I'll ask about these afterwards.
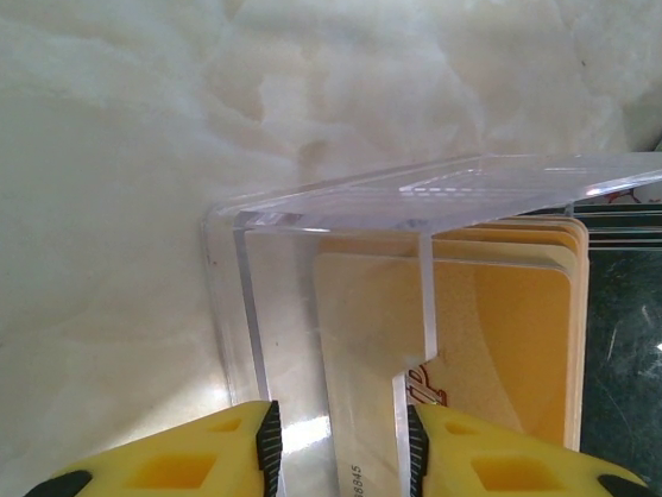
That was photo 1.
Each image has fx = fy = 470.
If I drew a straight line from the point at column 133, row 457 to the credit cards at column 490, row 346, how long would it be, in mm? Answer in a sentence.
From the point at column 133, row 457 to the credit cards at column 490, row 346 it is 66 mm.
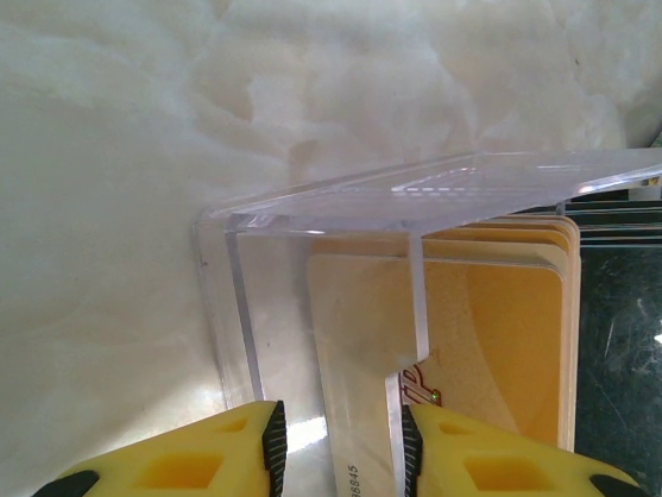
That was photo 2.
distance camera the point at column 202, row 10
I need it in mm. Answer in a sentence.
The point at column 202, row 10 is at a depth of 92 mm.
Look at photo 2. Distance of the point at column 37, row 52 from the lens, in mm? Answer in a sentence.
The estimated depth of the point at column 37, row 52 from the camera is 78 mm.
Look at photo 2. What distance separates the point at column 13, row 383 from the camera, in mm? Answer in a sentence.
Seen from the camera, the point at column 13, row 383 lies at a depth of 82 mm.
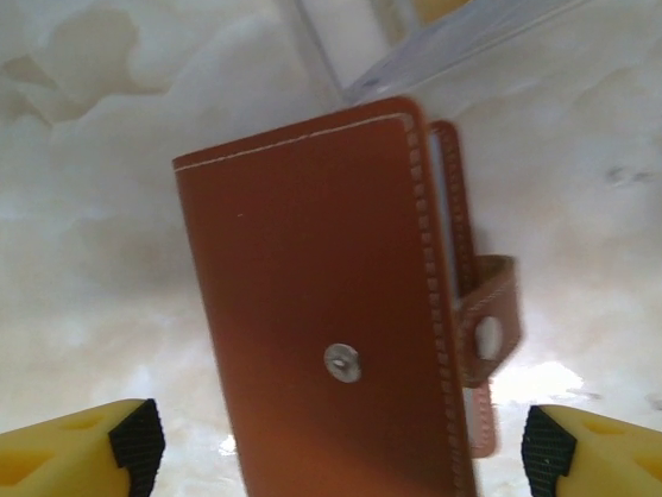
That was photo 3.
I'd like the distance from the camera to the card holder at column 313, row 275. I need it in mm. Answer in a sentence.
From the viewpoint of this photo, the card holder at column 313, row 275 is 100 mm away.
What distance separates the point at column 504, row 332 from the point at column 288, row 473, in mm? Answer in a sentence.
Taking depth into account, the point at column 504, row 332 and the point at column 288, row 473 are 66 mm apart.
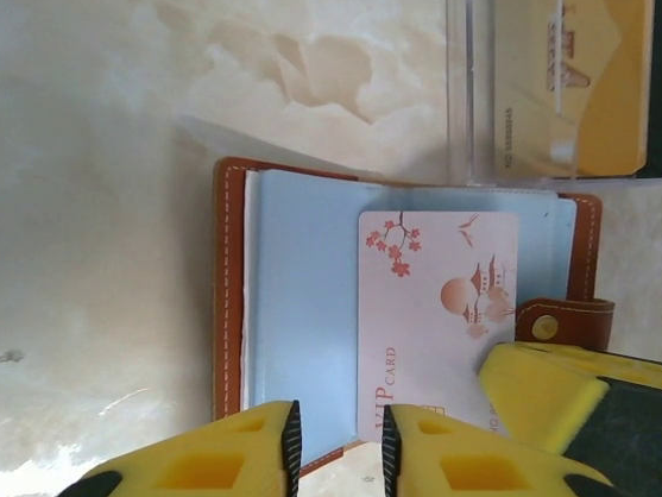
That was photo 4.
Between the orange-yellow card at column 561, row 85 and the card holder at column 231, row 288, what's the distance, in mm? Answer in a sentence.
The orange-yellow card at column 561, row 85 and the card holder at column 231, row 288 are 156 mm apart.
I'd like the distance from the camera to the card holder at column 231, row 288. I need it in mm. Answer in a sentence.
The card holder at column 231, row 288 sits 133 mm from the camera.
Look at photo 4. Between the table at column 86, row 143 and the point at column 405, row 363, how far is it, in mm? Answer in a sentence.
The straight-line distance between the point at column 405, row 363 and the table at column 86, row 143 is 122 mm.
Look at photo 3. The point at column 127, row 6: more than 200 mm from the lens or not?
no
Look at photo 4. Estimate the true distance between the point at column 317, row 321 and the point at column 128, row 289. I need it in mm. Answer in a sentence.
Taking depth into account, the point at column 317, row 321 and the point at column 128, row 289 are 59 mm apart.
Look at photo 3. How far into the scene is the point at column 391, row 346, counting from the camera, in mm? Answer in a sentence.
The point at column 391, row 346 is at a depth of 93 mm.
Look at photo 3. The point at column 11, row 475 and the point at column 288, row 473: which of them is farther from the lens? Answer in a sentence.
As for the point at column 11, row 475 and the point at column 288, row 473, the farther away is the point at column 288, row 473.
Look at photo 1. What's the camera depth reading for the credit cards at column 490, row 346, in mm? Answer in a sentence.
The camera is separated from the credit cards at column 490, row 346 by 92 mm.
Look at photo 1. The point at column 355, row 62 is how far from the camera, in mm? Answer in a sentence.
The z-distance from the camera to the point at column 355, row 62 is 115 mm.
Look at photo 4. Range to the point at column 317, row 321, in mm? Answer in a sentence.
The point at column 317, row 321 lies at roughly 156 mm from the camera.
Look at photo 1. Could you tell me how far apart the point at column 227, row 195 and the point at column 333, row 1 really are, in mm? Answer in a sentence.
From the point at column 227, row 195 to the point at column 333, row 1 it is 52 mm.
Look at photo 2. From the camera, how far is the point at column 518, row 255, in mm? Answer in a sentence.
The point at column 518, row 255 has a depth from the camera of 81 mm.
